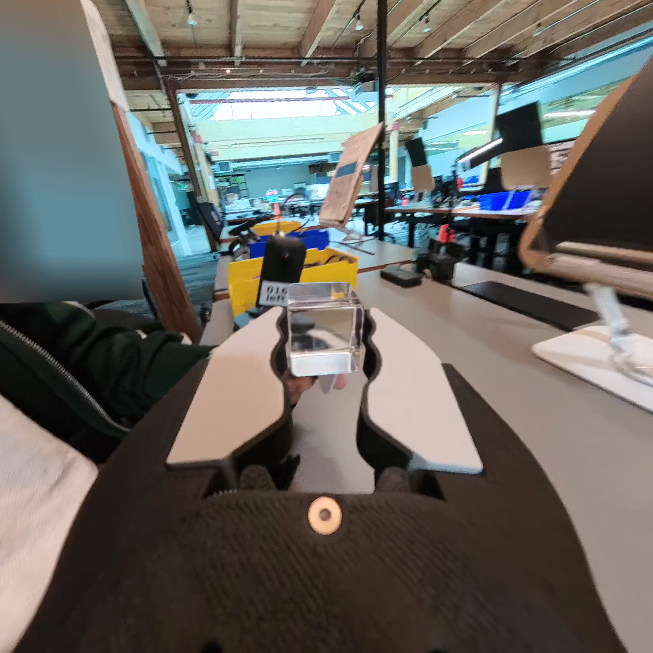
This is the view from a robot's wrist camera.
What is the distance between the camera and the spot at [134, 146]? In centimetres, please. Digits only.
155.0
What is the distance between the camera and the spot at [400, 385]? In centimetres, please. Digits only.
8.5
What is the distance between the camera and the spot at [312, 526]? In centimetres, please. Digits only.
5.0
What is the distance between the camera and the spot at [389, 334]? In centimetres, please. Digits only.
10.8
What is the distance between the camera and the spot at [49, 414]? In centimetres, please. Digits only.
26.7
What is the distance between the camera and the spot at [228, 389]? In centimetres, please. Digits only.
8.2
